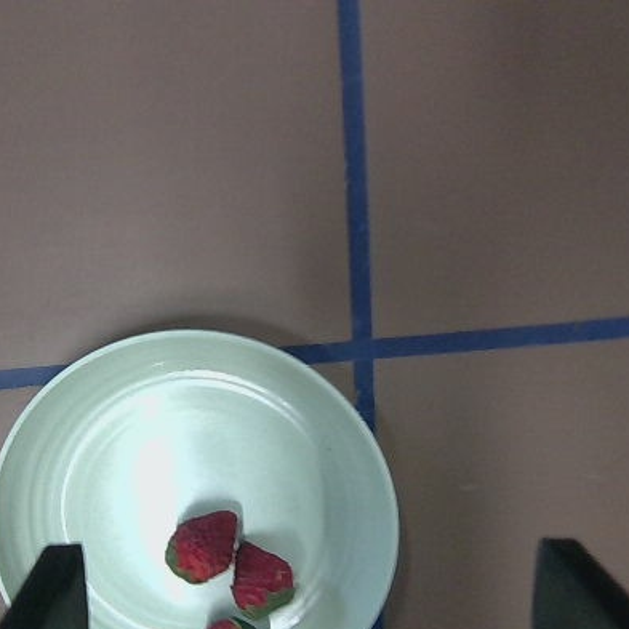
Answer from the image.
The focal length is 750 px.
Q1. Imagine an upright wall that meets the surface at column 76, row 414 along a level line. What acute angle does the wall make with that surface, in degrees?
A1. 68

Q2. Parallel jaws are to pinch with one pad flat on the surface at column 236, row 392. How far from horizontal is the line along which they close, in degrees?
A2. 73

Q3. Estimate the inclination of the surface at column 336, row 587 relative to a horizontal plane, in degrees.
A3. 26

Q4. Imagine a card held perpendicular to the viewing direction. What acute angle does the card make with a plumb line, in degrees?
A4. 82

